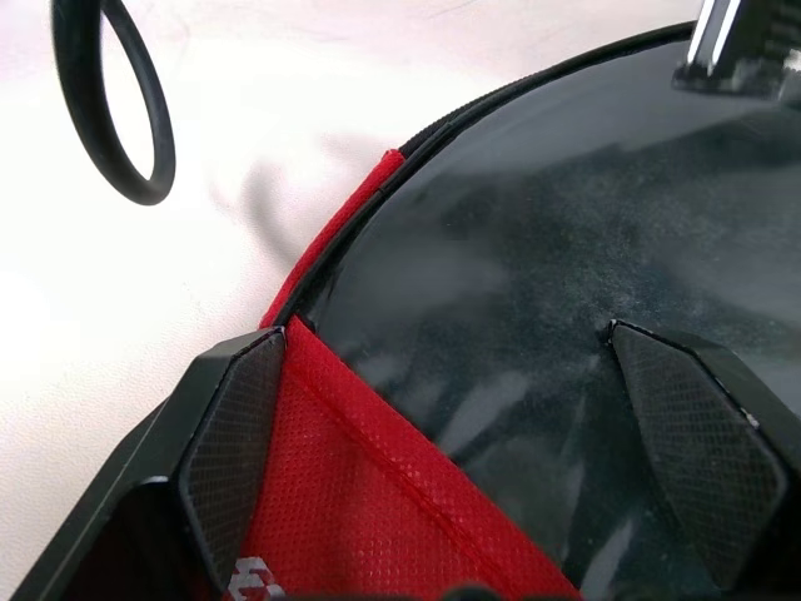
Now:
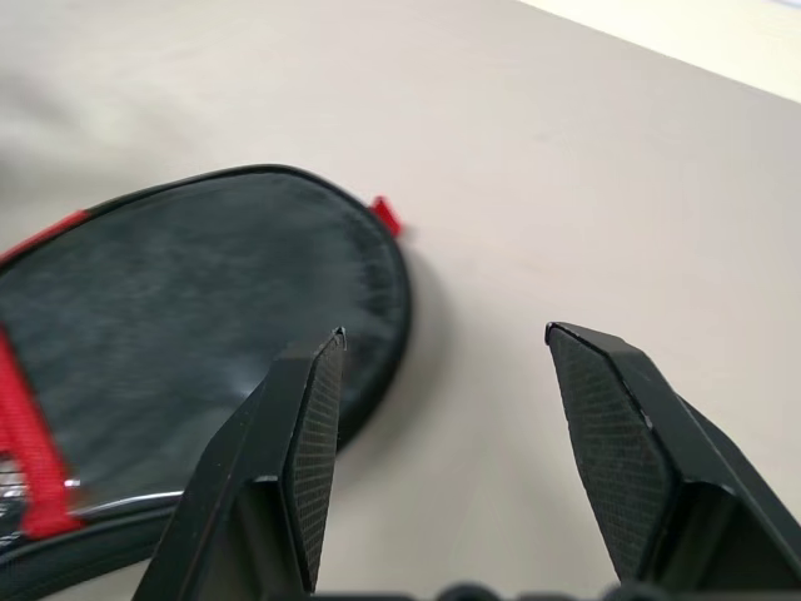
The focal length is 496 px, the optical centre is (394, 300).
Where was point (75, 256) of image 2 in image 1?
[463, 195]
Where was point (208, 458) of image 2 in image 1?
on the gripper
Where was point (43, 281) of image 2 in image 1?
[434, 252]
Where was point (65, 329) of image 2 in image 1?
[544, 353]
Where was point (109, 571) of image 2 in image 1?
out of view
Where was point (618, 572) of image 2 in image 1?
on the gripper
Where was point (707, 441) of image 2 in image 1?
on the gripper
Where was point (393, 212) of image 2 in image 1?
out of view
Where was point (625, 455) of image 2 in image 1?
on the gripper
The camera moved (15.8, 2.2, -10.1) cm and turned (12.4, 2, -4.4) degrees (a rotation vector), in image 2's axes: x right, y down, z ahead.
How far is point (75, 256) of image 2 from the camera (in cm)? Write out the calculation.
Match in image 1: (463, 195)
Lens distortion: small
Without the rotation = (463, 195) rotated by (-12.4, -2, 4.4) degrees = (448, 309)
Shift in x = 448 - 75 = 373 px
Pixels from centre = 448 - 394 = 54 px
Depth = (focal length * move right - pixels from centre * move ahead) / shift = (496 * 15.8 - 54 * (-10.1)) / 373 = (7836.8 - (-545.4)) / 373 = 8382.2 / 373 = 22.5 cm
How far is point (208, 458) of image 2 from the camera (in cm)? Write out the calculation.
Match in image 1: it moves with the camera, so can't triangulate
Estimated depth: about 6.6 cm
